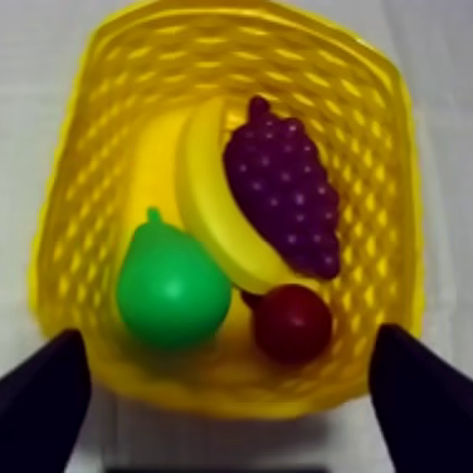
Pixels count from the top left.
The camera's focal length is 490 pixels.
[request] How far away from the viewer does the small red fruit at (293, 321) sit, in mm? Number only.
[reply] 252
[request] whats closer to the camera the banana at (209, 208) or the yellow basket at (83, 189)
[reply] yellow basket
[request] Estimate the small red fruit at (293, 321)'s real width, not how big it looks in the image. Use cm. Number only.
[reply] 4.3
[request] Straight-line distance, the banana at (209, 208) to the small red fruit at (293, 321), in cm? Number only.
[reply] 8.8
